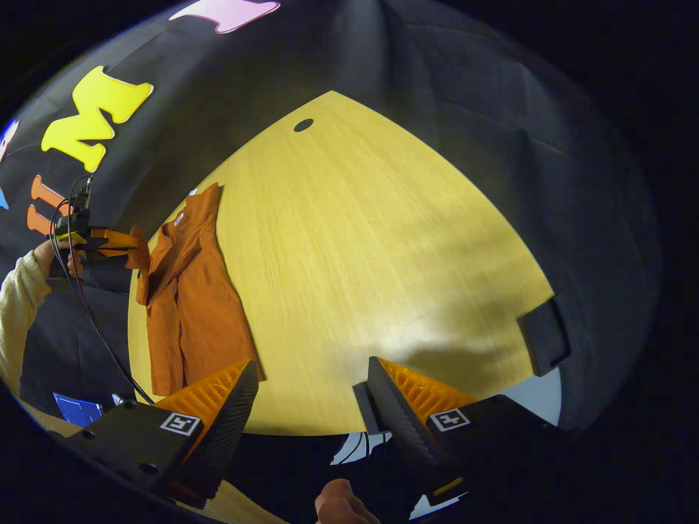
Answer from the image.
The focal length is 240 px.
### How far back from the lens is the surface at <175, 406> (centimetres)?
around 6.3 cm

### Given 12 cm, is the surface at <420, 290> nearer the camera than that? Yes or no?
no

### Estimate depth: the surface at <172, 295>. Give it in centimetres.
around 42.4 cm

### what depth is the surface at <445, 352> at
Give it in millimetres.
around 195 mm

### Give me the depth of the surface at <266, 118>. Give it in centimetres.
around 52.1 cm

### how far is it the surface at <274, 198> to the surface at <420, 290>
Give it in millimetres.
around 311 mm

